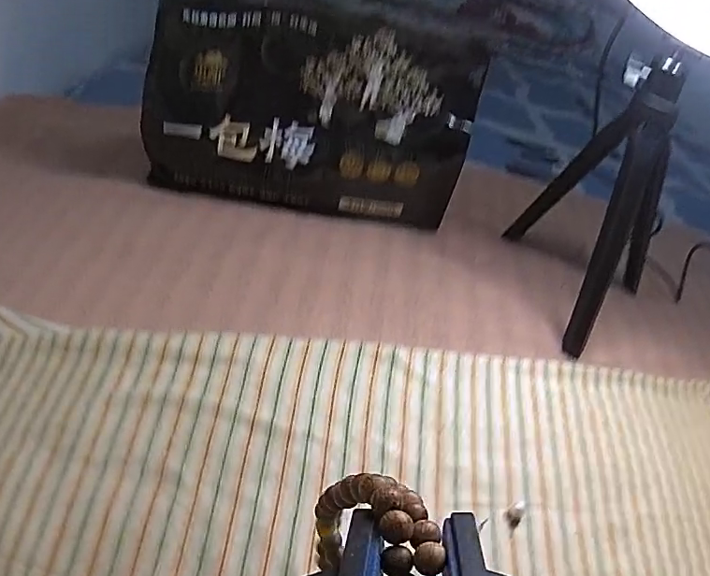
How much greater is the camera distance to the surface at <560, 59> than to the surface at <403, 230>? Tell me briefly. It's 60.4 cm farther away.
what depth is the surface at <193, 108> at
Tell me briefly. 39.4 cm.
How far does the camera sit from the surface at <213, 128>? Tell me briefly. 40.1 cm or so.
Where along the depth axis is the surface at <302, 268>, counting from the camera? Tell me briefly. About 38.4 cm from the camera.
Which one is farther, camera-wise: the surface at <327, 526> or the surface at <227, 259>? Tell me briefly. The surface at <227, 259> lies farther out.
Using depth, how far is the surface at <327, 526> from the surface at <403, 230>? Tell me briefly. Best guess: 34.0 cm.
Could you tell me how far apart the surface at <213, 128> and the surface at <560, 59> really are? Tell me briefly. Close to 89.2 cm.
